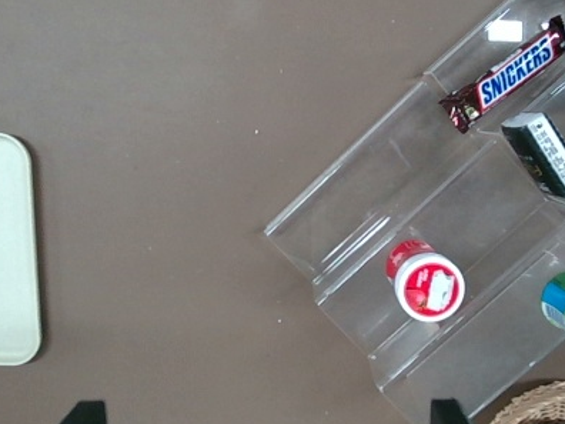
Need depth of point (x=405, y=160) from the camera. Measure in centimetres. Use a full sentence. The camera is separated from point (x=405, y=160) by 58.4 cm.
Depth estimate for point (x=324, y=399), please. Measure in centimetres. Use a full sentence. The z-distance from the camera to point (x=324, y=399) is 63.4 cm.
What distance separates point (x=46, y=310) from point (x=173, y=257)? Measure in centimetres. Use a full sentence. The actual distance between point (x=46, y=310) and point (x=173, y=257) is close to 15.6 cm.
